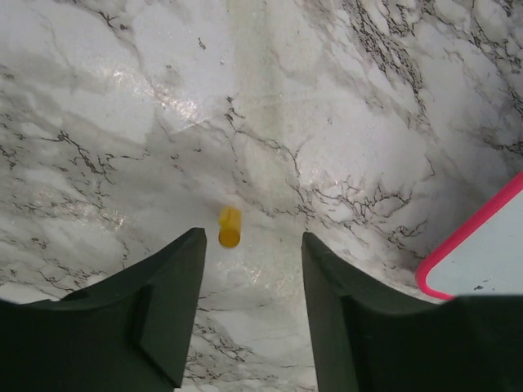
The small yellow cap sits 3 cm from the gripper's fingertips.
